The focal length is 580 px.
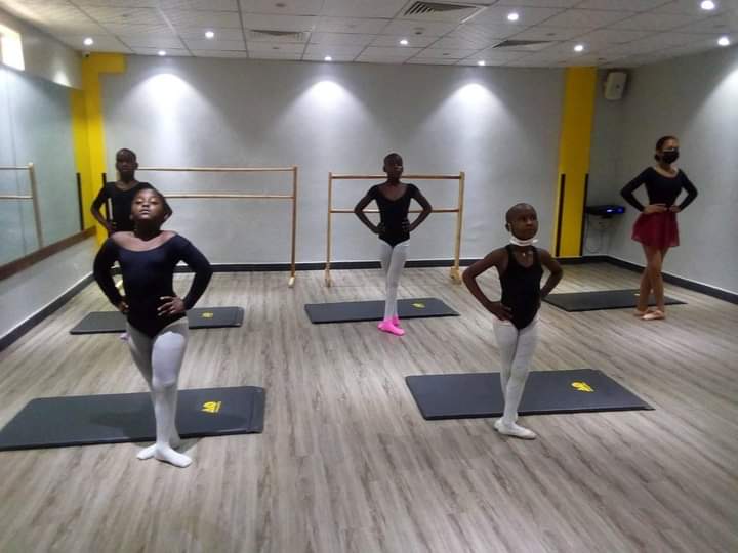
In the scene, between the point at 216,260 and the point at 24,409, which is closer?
the point at 24,409

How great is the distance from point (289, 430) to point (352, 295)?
3.03 meters

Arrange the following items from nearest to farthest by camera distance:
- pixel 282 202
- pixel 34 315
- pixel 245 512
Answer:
pixel 245 512 → pixel 34 315 → pixel 282 202

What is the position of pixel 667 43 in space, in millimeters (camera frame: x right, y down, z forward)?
(2927, -2284, 5676)

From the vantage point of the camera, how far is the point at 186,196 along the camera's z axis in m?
6.06

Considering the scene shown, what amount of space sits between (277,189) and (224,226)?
2.57 ft

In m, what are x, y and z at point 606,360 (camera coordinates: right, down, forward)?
(1.75, 0.62, 4.26)

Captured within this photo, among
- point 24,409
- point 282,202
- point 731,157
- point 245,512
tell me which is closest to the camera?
point 245,512

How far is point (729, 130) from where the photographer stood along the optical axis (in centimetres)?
592

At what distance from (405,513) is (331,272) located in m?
4.90

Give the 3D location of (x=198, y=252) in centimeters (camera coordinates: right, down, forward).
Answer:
(-79, -11, 267)

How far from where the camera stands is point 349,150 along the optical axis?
23.4ft

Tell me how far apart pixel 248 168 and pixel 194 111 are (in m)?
0.92

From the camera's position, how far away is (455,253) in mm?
6875

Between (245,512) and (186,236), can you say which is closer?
(245,512)

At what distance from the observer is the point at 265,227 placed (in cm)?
715

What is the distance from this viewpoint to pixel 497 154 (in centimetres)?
747

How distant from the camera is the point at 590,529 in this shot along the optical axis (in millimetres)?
2336

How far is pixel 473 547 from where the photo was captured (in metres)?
2.23

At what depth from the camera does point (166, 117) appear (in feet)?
22.0

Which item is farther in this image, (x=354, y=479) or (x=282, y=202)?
(x=282, y=202)

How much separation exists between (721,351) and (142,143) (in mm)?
6169

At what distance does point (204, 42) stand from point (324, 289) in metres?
2.78
